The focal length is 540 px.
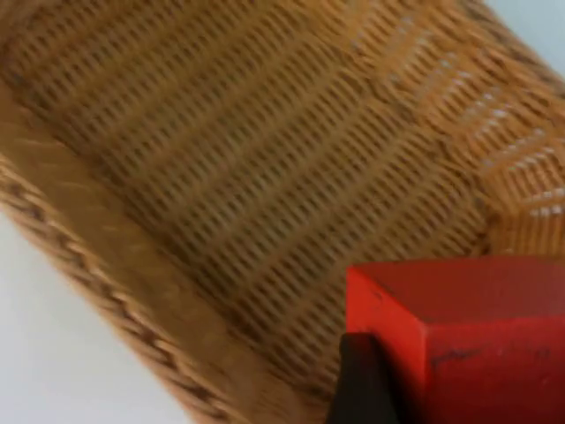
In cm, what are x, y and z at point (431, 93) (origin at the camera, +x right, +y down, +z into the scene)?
(6.8, -6.1, 25.6)

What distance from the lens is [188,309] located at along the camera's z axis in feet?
0.71

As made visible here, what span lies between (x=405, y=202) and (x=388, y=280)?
15.7 cm

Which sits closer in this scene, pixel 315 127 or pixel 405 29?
pixel 405 29

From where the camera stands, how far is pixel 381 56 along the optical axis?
10.32 inches

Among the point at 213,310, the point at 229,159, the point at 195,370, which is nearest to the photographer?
the point at 195,370

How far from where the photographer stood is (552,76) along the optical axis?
0.22 metres

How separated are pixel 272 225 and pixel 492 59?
4.64 inches

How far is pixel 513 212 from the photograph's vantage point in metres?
0.25

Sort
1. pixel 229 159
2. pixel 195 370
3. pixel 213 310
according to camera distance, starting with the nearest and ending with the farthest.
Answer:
pixel 195 370
pixel 213 310
pixel 229 159

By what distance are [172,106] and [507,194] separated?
164 millimetres

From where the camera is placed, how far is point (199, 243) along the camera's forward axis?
24.8cm

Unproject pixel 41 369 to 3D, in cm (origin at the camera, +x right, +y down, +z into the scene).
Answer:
(-10.8, 6.5, 24.1)

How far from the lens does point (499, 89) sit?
23.2 centimetres

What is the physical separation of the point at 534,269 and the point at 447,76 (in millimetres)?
155

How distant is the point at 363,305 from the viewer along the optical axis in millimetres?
114

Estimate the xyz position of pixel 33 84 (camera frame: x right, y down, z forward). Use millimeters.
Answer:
(-120, -65, 258)

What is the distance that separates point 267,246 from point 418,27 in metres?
0.12

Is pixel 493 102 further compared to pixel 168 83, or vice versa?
pixel 168 83

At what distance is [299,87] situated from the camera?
0.27 meters

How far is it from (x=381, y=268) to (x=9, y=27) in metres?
0.23

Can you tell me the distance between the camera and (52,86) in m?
0.26

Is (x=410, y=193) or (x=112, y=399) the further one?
(x=410, y=193)
